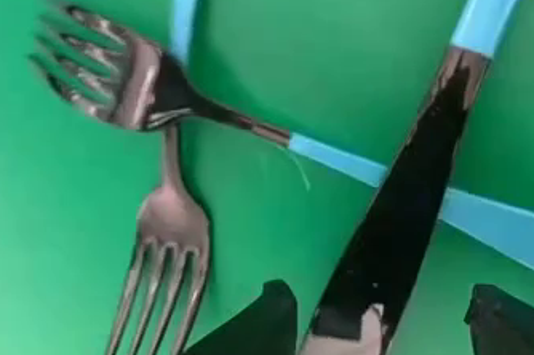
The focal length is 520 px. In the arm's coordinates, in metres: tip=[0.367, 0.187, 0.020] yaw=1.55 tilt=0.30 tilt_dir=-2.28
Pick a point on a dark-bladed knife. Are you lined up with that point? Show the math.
Dark-bladed knife: pixel (408, 205)
Where the gripper would land: (395, 300)
Offset right in the picture ~ 0.003 m
Offset up in the picture ~ 0.021 m
Picture right, in the arm's axes = (cos(yaw), sin(yaw)) = (cos(1.55), sin(1.55)) = (0.021, 1.000)
Picture up, in the arm's axes = (-sin(yaw), cos(yaw)) = (-1.000, 0.021)
Move = offset right * picture right + offset up * picture up = 0.003 * (0.021, 1.000) + 0.021 * (-1.000, 0.021) = (-0.021, 0.003) m
Target = tip + move = (0.367, 0.187) + (-0.021, 0.003) = (0.346, 0.190) m
Length of the move = sqrt((-0.021)**2 + 0.003**2) = 0.021 m
Lined up (within 0.02 m)? 0.021 >= 0.02, so no
